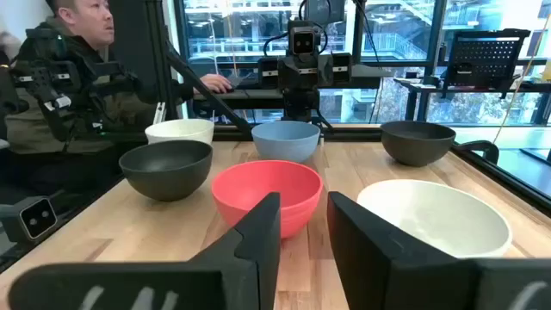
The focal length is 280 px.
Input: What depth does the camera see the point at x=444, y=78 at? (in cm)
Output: around 221.4 centimeters
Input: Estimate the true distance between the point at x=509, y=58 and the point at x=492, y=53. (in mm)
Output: around 133 millimeters
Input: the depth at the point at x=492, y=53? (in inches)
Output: around 80.7 inches
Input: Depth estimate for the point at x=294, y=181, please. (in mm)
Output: around 429 millimeters
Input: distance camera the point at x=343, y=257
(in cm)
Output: around 8.6 centimeters
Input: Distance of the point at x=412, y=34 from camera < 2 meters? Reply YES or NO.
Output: NO
